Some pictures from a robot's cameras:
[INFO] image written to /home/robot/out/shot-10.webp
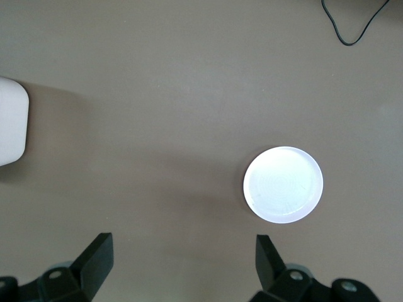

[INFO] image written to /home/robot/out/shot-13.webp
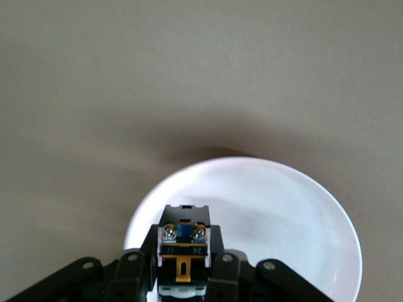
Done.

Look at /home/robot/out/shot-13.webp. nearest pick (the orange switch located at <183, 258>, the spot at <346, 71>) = orange switch located at <183, 258>
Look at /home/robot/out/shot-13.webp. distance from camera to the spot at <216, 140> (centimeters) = 19.8
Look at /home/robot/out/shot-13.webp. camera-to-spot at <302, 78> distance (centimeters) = 18.2
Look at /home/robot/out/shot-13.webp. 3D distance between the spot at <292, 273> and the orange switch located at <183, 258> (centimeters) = 5.2
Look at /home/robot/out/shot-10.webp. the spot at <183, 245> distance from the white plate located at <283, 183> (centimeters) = 29.4
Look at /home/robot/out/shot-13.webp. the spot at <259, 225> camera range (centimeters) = 20.5
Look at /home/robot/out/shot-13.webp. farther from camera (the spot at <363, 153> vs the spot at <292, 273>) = spot at <363, 153>
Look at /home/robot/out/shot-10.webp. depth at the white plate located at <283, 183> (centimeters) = 58.7
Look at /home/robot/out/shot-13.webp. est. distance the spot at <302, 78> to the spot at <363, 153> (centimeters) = 7.6
